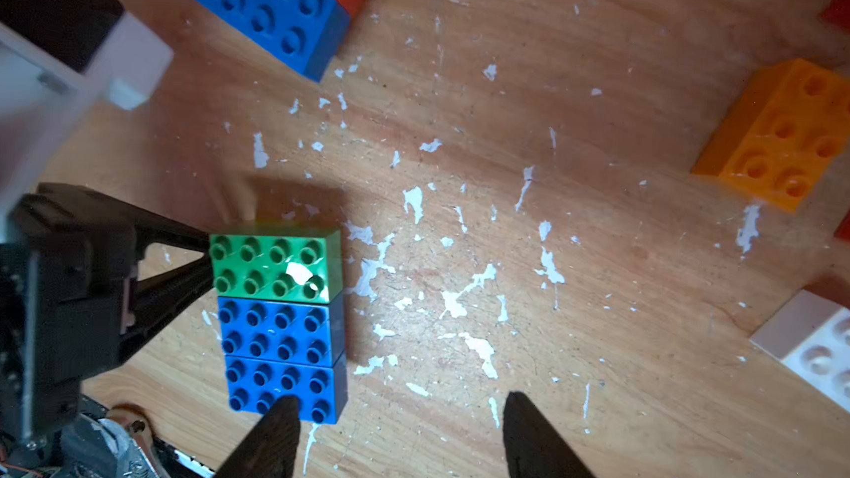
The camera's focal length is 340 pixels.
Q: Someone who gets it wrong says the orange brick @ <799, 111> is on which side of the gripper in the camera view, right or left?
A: left
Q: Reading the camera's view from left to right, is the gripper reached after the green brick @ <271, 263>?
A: yes
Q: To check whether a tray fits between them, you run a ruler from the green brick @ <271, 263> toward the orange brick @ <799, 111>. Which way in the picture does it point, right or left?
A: right
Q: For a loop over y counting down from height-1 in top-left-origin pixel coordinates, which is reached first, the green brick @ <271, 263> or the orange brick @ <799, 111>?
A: the green brick
